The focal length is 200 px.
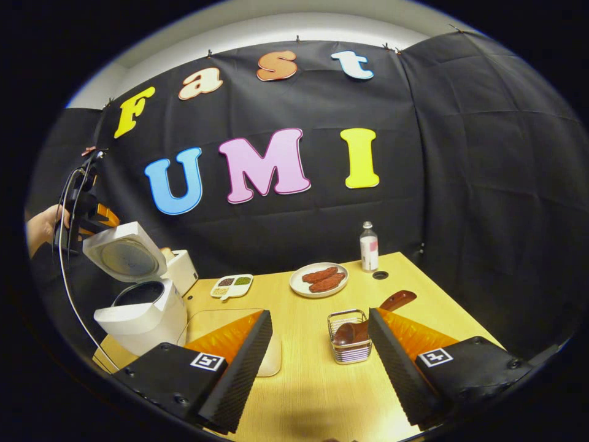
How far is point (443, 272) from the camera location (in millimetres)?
766

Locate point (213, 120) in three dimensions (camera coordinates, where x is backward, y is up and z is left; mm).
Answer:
(-725, 510, 378)

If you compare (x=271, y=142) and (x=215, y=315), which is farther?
(x=271, y=142)

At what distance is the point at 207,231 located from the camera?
83.4 cm

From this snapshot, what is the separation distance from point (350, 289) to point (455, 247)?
2.013 feet

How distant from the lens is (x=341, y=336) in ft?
0.937

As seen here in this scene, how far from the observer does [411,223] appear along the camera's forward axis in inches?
34.26

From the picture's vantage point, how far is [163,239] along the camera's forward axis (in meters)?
0.808

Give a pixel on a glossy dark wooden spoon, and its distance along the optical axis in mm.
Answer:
(400, 301), 238 mm

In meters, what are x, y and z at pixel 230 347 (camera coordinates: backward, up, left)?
(-0.084, -0.079, 0.039)

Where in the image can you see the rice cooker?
(138,310)

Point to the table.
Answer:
(316, 380)

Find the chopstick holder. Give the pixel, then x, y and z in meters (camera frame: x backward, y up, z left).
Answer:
(350, 347), at (-0.263, -0.247, -0.089)

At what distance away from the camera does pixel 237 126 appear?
742 millimetres

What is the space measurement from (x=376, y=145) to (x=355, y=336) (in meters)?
0.853

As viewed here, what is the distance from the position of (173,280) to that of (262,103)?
91.3 cm

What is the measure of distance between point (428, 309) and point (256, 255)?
72.0 cm

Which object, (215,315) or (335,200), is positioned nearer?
(215,315)

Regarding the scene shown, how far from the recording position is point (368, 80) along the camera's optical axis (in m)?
0.719

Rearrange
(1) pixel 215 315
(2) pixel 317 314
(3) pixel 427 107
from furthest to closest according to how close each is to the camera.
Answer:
(3) pixel 427 107
(1) pixel 215 315
(2) pixel 317 314

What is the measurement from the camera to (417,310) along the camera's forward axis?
15.00 inches
